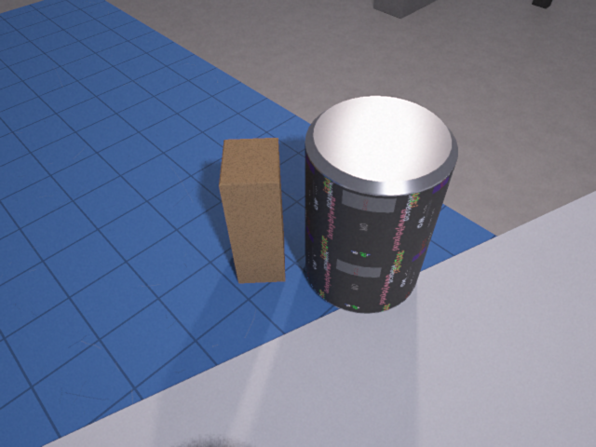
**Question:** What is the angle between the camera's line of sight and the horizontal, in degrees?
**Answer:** roughly 49 degrees

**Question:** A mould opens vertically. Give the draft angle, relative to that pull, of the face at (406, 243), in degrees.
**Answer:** roughly 0 degrees

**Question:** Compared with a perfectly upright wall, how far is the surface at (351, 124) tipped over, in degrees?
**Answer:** roughly 90 degrees

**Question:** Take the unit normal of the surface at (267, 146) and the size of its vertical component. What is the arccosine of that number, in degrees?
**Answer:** roughly 0 degrees

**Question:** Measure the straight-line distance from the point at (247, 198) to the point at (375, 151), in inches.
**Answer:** roughly 2.8 in

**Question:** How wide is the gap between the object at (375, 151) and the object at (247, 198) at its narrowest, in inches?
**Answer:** roughly 0.5 in

